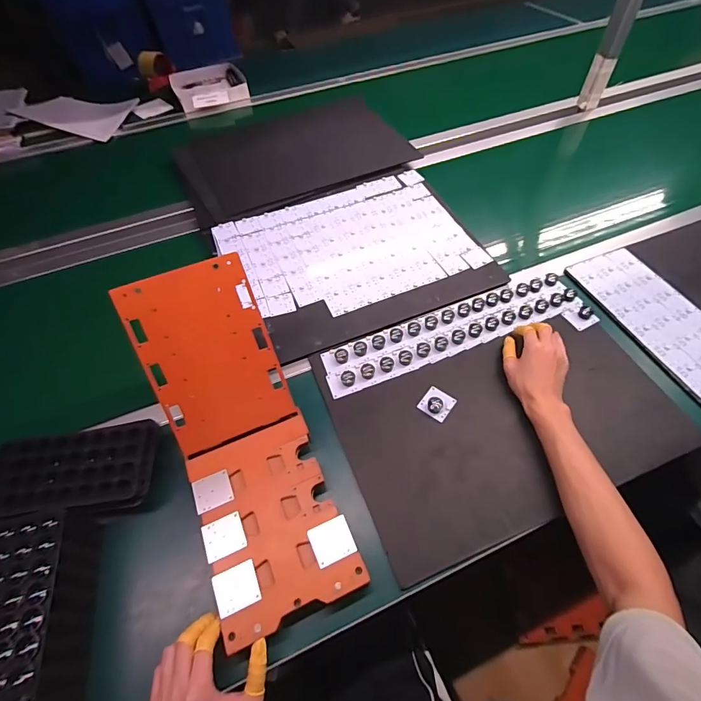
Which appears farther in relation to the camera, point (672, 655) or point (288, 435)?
point (288, 435)

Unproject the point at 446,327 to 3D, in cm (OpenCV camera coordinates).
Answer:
(16.5, -4.0, 69.0)

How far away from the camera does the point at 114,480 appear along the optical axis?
1.608 feet

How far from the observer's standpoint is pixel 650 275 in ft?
2.43

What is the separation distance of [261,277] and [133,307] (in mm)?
291

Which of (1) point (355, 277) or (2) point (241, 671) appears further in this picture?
(1) point (355, 277)

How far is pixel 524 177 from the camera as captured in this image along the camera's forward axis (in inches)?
50.54

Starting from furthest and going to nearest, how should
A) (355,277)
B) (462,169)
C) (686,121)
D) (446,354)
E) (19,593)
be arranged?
1. (686,121)
2. (462,169)
3. (355,277)
4. (446,354)
5. (19,593)

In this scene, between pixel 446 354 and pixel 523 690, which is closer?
pixel 446 354

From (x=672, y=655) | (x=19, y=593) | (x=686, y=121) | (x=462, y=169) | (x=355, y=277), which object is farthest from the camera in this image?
(x=686, y=121)

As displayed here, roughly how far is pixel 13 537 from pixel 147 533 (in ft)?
0.44

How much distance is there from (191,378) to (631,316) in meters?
0.72

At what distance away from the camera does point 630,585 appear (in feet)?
1.34

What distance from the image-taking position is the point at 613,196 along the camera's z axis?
186.6cm

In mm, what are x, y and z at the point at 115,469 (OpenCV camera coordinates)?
(-294, 148, 500)

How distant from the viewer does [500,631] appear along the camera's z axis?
82.3 centimetres

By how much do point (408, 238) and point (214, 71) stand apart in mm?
958

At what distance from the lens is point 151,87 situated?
121.8cm

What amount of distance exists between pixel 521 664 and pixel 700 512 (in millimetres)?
449

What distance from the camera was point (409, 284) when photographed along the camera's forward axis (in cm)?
74.5

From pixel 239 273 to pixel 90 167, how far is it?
2.883 feet

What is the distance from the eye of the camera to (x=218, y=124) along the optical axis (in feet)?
3.95

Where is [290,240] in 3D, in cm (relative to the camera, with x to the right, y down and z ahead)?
(-12.1, -22.2, 80.6)
